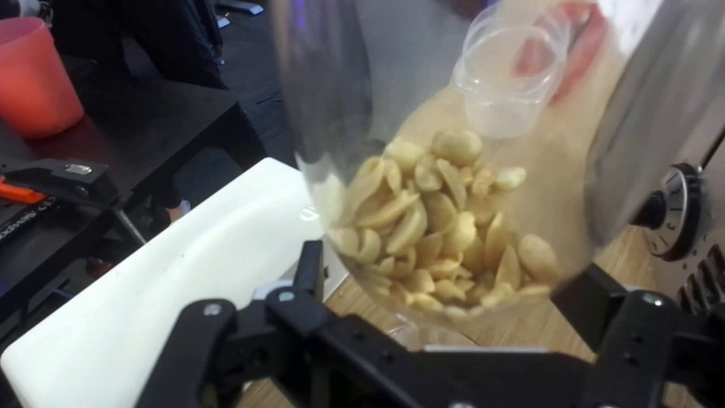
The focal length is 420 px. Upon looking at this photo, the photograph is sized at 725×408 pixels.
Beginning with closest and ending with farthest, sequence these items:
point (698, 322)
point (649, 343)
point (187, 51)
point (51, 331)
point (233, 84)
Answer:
point (649, 343), point (698, 322), point (51, 331), point (187, 51), point (233, 84)

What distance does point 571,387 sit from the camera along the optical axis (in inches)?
3.31

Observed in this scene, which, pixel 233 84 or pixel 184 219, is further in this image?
pixel 233 84

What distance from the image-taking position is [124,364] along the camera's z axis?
0.166m

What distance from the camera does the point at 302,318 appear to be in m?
0.104

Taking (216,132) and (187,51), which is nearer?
(216,132)

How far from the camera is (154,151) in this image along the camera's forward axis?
0.334m

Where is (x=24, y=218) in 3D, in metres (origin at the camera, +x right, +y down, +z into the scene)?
(-0.225, 0.008, 0.276)

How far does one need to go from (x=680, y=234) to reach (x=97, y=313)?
273mm

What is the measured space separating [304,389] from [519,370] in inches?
2.06

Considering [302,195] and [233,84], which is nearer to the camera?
[302,195]

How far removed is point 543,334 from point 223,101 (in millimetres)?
321

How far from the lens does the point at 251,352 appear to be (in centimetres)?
11.2

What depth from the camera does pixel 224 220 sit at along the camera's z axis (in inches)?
8.65

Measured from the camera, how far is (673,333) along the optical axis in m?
0.095

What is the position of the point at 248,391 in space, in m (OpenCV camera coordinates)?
(-0.056, 0.092, 0.206)

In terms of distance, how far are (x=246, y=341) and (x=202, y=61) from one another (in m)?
1.087

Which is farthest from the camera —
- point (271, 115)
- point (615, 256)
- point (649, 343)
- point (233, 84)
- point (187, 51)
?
point (233, 84)

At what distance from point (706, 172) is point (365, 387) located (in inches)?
7.78

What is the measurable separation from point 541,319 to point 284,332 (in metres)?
0.185

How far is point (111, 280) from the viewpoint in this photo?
19.6 centimetres

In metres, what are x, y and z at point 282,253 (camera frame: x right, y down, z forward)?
(-0.039, 0.023, 0.201)

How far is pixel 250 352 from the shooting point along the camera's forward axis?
11.2 centimetres
